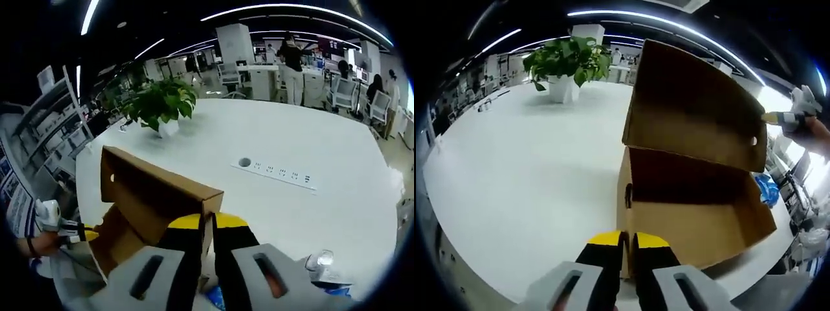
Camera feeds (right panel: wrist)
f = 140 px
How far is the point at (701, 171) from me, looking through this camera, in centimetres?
around 20 centimetres

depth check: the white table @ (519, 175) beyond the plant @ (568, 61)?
no

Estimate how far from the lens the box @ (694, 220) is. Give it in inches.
around 8 inches

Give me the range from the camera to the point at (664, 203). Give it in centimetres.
around 21 centimetres

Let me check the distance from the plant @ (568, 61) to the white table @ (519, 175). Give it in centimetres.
around 39 centimetres

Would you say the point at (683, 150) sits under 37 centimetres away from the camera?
yes

